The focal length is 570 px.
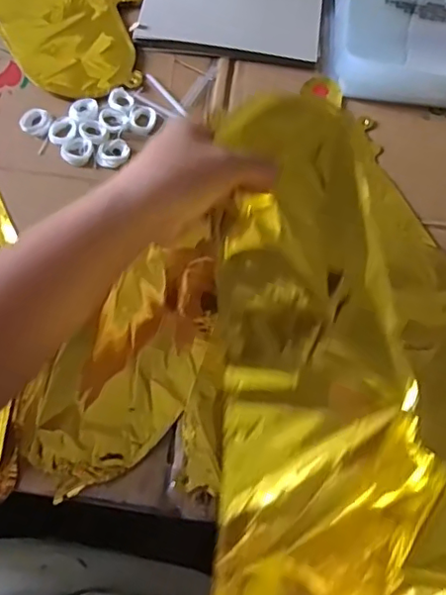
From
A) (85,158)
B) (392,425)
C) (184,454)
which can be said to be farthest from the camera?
(85,158)

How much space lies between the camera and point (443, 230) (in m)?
0.514

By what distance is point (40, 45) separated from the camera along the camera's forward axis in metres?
0.567

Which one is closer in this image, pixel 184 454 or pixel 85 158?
pixel 184 454

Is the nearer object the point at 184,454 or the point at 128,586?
the point at 184,454

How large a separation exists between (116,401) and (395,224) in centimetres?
27.8

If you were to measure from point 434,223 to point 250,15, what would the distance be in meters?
0.307

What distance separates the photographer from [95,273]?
33.5 centimetres

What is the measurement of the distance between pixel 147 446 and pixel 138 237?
17.1 cm

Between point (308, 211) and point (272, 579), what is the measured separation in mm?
221

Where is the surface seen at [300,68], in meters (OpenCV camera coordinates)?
(0.083, -0.246, 0.581)

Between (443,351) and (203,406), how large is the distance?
0.197m

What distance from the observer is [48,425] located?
425 millimetres

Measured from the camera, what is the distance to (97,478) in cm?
42.8

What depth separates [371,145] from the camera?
0.542m

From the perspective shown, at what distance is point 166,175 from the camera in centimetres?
33.1

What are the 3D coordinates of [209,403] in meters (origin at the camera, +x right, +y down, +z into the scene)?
(-0.010, 0.074, 0.446)

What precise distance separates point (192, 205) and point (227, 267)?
72mm

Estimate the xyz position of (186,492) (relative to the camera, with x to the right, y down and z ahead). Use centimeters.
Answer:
(-2.6, 13.1, 43.0)

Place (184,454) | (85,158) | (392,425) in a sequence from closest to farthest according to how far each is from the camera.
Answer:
(392,425) < (184,454) < (85,158)

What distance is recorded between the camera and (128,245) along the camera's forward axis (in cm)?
34.0

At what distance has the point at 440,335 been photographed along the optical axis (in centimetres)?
47.8
